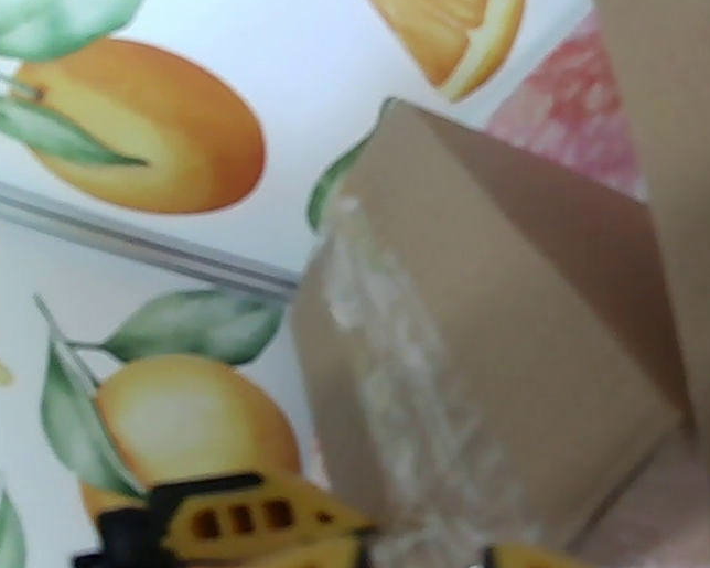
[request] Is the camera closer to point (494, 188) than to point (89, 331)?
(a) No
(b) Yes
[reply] b
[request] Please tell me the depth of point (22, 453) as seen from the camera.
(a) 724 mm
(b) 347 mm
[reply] a
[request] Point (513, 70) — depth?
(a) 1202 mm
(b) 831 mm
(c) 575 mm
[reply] c
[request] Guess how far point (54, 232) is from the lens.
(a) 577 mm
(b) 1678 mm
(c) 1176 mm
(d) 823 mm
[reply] d
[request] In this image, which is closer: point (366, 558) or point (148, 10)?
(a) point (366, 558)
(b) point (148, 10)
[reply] a
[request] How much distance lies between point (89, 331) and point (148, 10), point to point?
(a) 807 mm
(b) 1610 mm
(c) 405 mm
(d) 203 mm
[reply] c
